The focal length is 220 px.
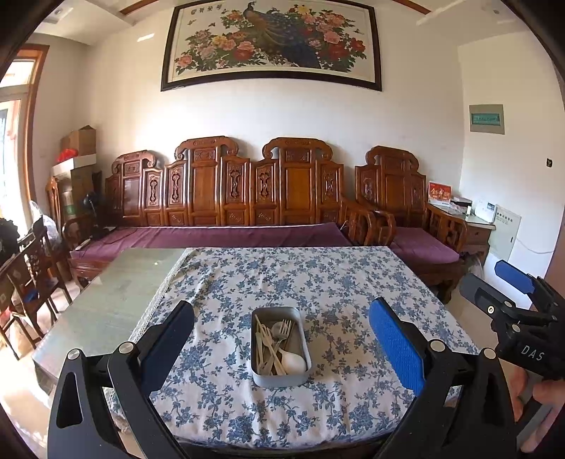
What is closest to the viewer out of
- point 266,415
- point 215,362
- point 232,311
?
point 266,415

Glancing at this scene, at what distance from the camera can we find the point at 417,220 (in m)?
1.632

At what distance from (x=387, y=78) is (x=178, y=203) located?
6.694 ft

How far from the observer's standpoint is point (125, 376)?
0.050 m

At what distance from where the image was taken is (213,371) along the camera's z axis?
409mm

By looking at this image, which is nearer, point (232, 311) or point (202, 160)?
point (232, 311)

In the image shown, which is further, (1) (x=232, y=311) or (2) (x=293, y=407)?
(1) (x=232, y=311)

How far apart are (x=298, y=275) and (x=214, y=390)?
0.509m

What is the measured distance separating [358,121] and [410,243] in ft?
3.341

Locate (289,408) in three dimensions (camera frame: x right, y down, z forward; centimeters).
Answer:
(1.5, 33.3, 33.5)

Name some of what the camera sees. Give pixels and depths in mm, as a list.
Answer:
- metal fork (284, 330): 525 mm
- carved wooden sofa (226, 197): 1576 mm
- grey metal tin (281, 380): 370 mm
- blue-flowered tablecloth (300, 282): 750 mm
- white spoon (293, 362): 422 mm
- armchair (417, 219): 1631 mm

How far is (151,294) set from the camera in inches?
25.09

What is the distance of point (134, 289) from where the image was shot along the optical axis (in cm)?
65.0

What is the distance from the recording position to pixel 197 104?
137.9 centimetres

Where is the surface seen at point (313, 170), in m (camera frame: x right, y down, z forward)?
(0.237, -0.524, 1.558)

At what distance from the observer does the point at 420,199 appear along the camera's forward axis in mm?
1608

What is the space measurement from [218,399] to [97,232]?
178.4 cm

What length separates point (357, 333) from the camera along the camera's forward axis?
0.525 m
